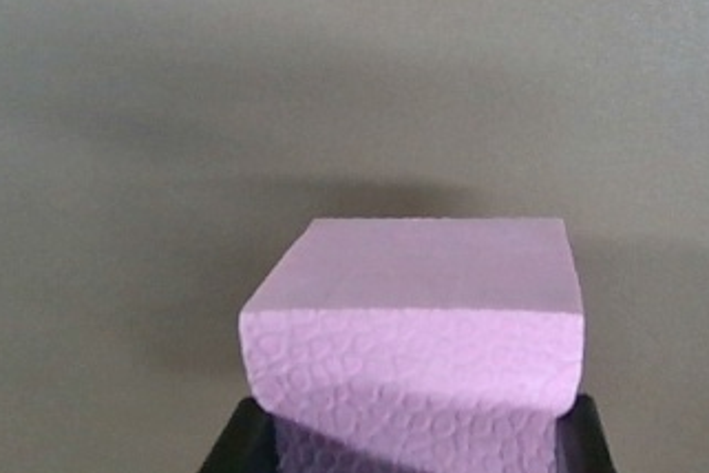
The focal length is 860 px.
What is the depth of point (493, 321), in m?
0.14
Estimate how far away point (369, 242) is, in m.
0.18
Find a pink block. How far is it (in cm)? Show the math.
Location: (411, 348)
Opposite edges: (279, 430), (553, 424)
Apparent size = sqrt((553 - 279)^2 + (430 - 424)^2) = 274 px
Actual size ≈ 4.7 cm
Distance = focal length * actual size / apparent size = 860 * 4.7 / 274 = 14.8 cm
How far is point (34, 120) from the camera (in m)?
0.27
